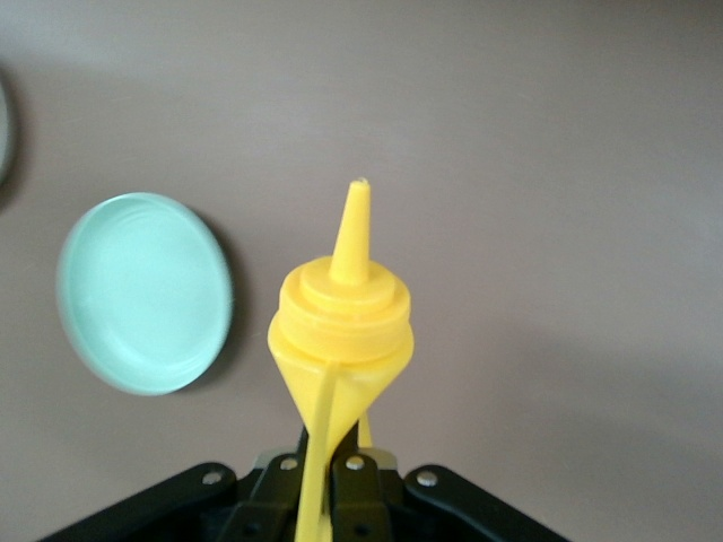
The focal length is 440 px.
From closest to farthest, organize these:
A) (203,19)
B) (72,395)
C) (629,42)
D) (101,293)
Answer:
1. (629,42)
2. (203,19)
3. (101,293)
4. (72,395)

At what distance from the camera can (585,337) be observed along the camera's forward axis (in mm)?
344

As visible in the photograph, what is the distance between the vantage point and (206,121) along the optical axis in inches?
16.52

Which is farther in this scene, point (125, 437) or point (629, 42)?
point (125, 437)

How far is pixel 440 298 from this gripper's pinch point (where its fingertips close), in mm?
225

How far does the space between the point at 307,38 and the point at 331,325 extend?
13.61 inches

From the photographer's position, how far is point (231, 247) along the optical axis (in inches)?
16.70

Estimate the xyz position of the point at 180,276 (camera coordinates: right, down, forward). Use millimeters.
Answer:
(-184, 3, 436)

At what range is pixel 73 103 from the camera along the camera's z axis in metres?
0.461

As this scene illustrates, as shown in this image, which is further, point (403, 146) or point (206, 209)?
point (206, 209)

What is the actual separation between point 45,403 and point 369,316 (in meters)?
0.559

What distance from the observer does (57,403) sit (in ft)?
1.664

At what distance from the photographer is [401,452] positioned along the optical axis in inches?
15.53

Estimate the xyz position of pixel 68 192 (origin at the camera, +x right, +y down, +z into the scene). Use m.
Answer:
(-0.324, -0.088, 0.473)

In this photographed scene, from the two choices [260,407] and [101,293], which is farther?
[101,293]

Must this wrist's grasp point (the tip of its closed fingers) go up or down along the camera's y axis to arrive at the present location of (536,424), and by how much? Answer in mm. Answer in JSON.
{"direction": "down", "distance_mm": 65}

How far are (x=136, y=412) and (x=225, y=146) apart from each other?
305mm

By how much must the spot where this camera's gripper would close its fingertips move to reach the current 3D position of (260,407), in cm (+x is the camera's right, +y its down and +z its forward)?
(-9.2, 7.3, 26.8)

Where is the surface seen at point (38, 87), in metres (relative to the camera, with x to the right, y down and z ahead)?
(-0.354, -0.202, 0.471)

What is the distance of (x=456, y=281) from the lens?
1.206ft

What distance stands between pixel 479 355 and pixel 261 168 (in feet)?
0.847

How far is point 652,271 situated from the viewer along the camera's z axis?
32.7 cm

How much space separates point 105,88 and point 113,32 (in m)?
0.056

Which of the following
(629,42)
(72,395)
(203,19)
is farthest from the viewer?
(72,395)

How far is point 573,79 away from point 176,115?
35.8 cm

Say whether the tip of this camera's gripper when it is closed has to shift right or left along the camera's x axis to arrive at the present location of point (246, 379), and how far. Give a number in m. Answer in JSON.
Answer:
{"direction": "left", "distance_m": 0.106}

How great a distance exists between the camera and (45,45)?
1.520 ft
